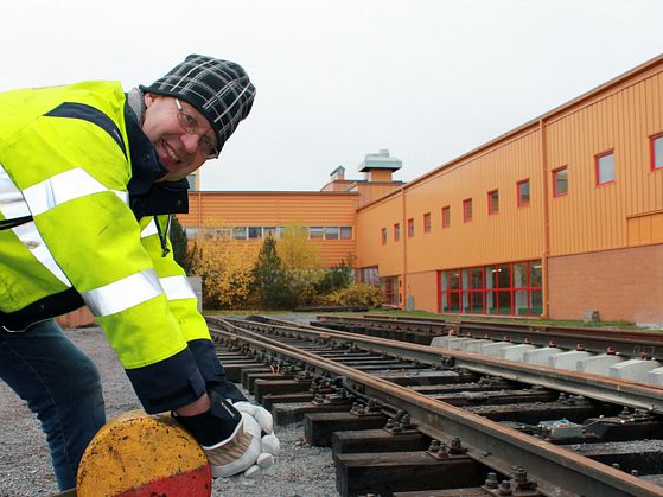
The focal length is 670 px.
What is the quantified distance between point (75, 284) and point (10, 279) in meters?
0.37

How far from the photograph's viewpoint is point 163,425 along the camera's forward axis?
1866 millimetres

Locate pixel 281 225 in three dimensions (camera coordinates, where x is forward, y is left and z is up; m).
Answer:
(47.12, 3.55, 1.60)

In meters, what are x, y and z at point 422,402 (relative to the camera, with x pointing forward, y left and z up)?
(3.98, -0.54, -0.91)

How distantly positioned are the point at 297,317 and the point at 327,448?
24.8 meters

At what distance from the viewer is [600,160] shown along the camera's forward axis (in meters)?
20.7

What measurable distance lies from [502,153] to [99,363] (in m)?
19.9

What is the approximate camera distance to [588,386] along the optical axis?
4768 millimetres

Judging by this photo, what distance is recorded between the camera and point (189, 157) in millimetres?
2148

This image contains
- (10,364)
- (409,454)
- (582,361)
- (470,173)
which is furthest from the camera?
(470,173)

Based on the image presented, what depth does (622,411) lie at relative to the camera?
14.8 ft

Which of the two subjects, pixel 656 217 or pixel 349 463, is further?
pixel 656 217

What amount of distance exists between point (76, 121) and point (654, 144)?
19419 mm

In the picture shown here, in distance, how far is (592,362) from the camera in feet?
22.4

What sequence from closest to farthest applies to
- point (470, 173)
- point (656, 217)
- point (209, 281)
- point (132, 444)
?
point (132, 444) → point (656, 217) → point (470, 173) → point (209, 281)

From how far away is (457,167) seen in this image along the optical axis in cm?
3029

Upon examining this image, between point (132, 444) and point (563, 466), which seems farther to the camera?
point (563, 466)

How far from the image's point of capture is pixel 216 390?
2.23m

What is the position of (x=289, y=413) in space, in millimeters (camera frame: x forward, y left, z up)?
(4709, 296, -1168)

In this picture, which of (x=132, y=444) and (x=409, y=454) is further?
(x=409, y=454)

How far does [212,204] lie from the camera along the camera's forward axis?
45.8m

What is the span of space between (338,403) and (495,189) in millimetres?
23319

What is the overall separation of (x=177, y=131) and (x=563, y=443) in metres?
2.69
